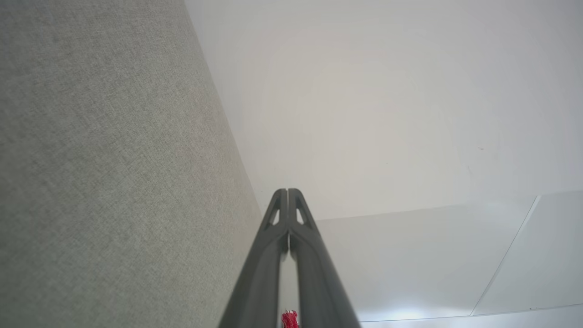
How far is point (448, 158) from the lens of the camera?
0.622m

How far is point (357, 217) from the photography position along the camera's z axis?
78.8 cm

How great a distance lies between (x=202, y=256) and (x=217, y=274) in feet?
0.131

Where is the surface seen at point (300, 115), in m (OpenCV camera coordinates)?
(0.028, -0.116, 0.609)

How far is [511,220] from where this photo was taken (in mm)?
723

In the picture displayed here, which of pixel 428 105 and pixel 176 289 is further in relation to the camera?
pixel 428 105

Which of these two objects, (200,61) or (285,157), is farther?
(285,157)

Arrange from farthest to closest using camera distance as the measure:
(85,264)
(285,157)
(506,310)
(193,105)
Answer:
(506,310)
(285,157)
(193,105)
(85,264)

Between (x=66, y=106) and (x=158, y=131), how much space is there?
0.081 m

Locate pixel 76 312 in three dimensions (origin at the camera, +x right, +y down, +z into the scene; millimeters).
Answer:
(-130, 95, 127)

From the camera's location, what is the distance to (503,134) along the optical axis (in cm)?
56.2

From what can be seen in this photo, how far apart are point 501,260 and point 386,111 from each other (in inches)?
33.11

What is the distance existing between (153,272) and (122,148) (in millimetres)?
105

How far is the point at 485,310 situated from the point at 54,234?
1.629 metres

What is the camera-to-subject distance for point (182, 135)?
0.252 metres

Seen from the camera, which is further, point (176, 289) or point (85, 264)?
point (176, 289)

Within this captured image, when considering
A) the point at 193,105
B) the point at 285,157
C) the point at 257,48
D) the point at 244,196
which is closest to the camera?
the point at 193,105

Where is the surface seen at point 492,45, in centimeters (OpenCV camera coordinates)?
(42.2, -23.5, 44.4)

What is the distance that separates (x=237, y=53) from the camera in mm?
532

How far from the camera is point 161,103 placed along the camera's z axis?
8.94 inches

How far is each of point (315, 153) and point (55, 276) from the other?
0.592 meters

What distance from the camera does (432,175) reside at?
660 mm

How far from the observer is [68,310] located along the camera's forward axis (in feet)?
0.403
